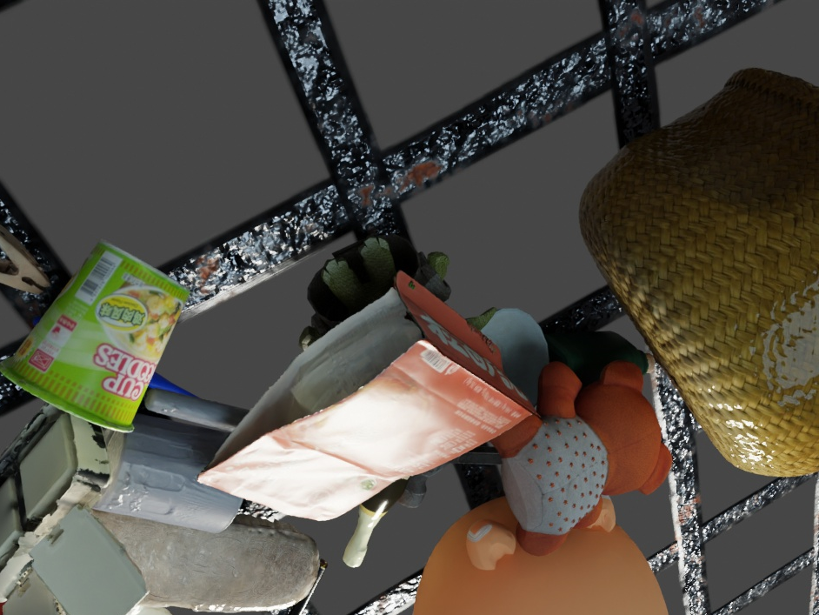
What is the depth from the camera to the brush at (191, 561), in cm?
70.4
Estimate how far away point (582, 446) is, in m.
0.678
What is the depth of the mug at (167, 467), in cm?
63.7
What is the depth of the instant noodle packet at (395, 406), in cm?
62.0
